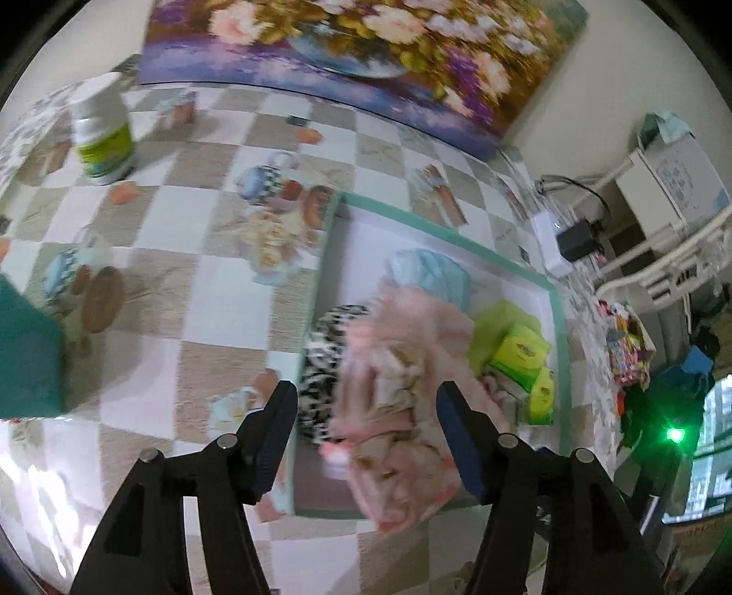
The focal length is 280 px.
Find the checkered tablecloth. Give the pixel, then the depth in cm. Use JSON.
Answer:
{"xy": [218, 292], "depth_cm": 18.0}

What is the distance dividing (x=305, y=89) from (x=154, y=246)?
295 millimetres

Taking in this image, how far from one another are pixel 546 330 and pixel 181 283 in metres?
0.39

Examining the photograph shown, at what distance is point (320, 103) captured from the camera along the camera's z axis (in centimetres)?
29.6

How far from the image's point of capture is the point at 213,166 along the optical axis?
0.685ft

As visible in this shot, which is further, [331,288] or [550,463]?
[331,288]

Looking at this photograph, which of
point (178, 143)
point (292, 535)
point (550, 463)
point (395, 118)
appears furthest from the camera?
point (395, 118)

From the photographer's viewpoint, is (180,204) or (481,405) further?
(180,204)

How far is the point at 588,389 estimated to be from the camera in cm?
31.0

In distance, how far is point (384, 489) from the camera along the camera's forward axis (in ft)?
0.35

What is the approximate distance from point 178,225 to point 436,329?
0.21 m

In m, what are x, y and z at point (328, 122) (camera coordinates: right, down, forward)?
(-0.044, -0.233, 0.283)

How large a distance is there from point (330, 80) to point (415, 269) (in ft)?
0.99

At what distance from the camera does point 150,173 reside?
0.594 ft

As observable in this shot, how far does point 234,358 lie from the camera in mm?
170

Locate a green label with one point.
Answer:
(102, 133)

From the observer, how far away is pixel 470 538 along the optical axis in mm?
181

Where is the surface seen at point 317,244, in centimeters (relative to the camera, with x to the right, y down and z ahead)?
(-3.8, -5.7, 22.3)

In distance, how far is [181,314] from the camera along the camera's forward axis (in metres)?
0.16
